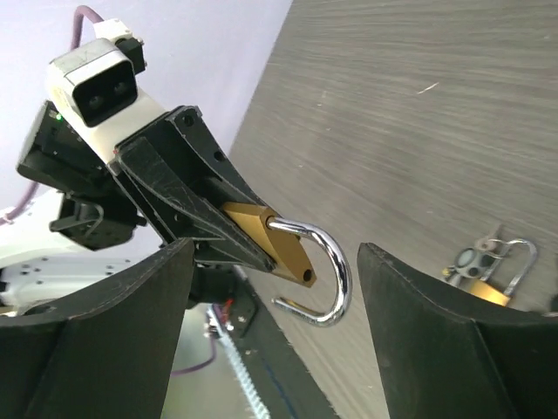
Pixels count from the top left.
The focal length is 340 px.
Which way is the padlock at pixel <481, 288> from the gripper, left or right?
Answer: Right
Operator check: the robot-figure keychain at pixel <477, 262> left or right of TCP?
Answer: Right
What depth does the camera see the padlock at pixel <481, 288> at?
Answer: 11.3 inches
How far forward along the gripper's pointing direction does the robot-figure keychain at pixel <477, 262> sit relative to the gripper's fingertips?
Answer: 2.7 inches
